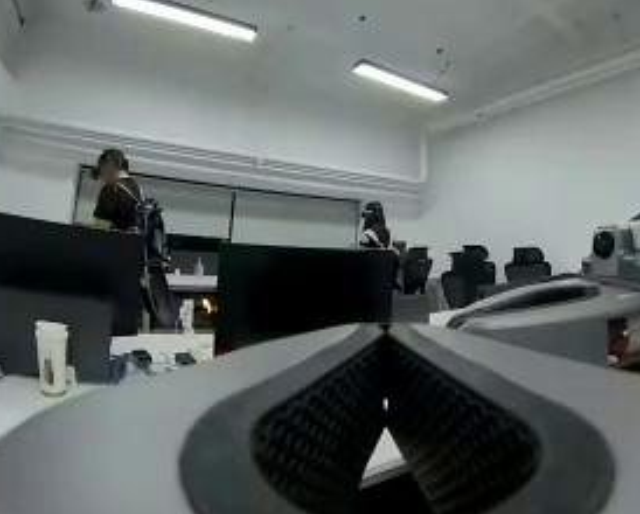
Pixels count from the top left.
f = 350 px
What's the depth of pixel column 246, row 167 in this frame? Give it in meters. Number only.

3.93

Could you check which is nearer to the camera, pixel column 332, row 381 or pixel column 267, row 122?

pixel column 332, row 381

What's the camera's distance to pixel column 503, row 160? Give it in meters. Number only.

3.72

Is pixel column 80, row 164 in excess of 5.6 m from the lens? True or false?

false

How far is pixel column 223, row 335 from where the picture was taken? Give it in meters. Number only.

1.06

